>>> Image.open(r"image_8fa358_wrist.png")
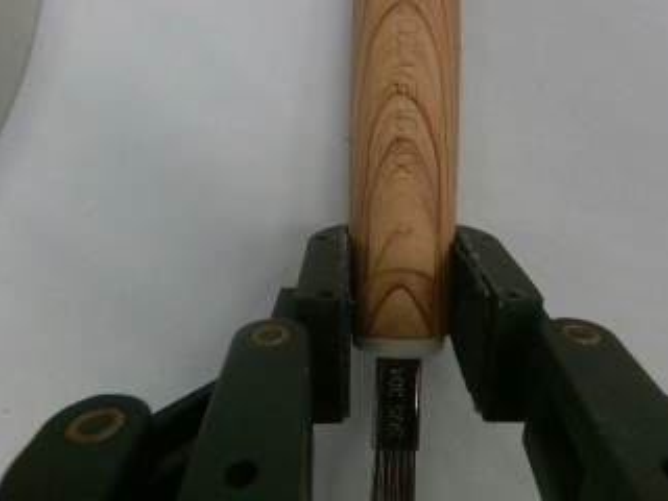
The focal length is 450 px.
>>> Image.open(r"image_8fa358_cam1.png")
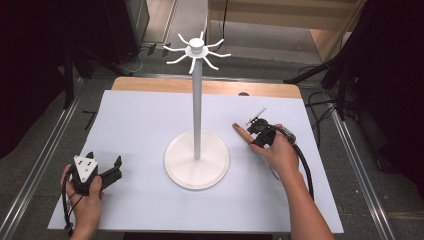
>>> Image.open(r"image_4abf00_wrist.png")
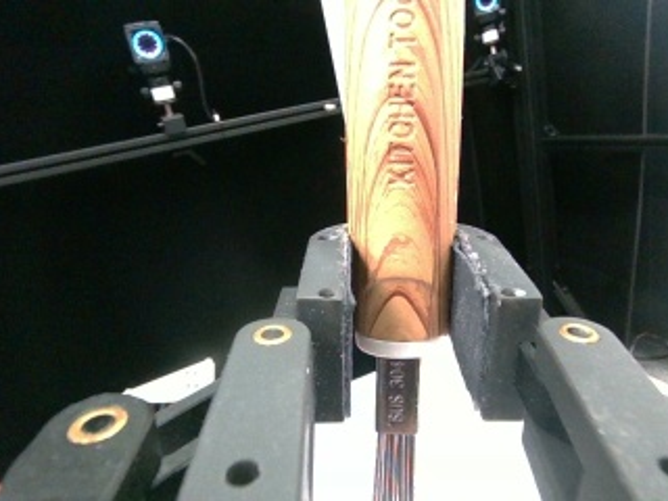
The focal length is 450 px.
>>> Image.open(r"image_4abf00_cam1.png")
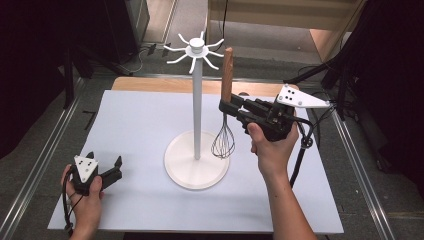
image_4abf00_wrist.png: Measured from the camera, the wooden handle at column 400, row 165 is 4 inches away.
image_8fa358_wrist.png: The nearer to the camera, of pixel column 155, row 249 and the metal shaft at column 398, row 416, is the metal shaft at column 398, row 416.
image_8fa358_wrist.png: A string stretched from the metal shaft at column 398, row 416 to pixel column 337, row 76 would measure 3 inches.
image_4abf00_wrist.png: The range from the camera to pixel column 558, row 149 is 51 inches.
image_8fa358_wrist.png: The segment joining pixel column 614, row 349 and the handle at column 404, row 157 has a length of 2 inches.
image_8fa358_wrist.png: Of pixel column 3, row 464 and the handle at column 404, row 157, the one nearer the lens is the handle at column 404, row 157.
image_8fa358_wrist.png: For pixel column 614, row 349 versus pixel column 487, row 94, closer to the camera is pixel column 614, row 349.
